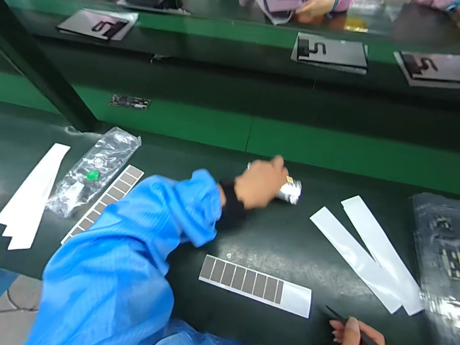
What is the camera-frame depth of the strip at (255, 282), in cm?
39.9
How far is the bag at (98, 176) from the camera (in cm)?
50.6
